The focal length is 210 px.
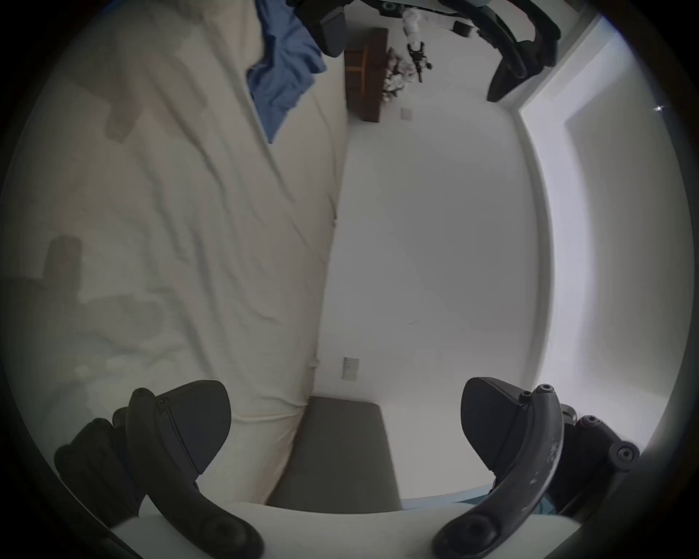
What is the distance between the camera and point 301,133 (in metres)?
0.489

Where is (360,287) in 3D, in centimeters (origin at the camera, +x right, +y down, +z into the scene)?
(7.7, 5.0, 139.2)

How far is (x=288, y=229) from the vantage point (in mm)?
540

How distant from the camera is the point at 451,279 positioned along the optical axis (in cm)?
135.7

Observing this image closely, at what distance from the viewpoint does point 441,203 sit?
1382 millimetres

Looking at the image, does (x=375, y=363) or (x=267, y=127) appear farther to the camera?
(x=375, y=363)

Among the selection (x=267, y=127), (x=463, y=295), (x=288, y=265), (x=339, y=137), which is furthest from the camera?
(x=463, y=295)

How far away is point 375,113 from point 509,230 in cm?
146.1

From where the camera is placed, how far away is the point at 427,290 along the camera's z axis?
1365mm

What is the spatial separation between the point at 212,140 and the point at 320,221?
0.726m

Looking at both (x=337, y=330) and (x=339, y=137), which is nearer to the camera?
(x=339, y=137)

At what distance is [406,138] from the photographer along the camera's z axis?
55.88 inches

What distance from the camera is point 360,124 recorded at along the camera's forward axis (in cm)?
144.8

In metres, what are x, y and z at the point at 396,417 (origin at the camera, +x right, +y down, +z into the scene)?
(0.357, 1.051, 1.328)

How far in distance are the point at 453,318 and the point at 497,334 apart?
0.442 metres

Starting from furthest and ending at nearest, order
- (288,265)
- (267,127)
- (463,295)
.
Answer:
(463,295)
(288,265)
(267,127)

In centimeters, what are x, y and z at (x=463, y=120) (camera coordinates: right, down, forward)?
(110.6, -154.4, 139.8)

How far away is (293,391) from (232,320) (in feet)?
1.698

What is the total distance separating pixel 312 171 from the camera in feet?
2.145

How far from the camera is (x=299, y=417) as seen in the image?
2.565 ft

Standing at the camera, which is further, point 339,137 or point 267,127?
point 339,137

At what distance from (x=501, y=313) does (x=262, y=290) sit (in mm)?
1658

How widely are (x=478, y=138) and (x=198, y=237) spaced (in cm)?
222.0
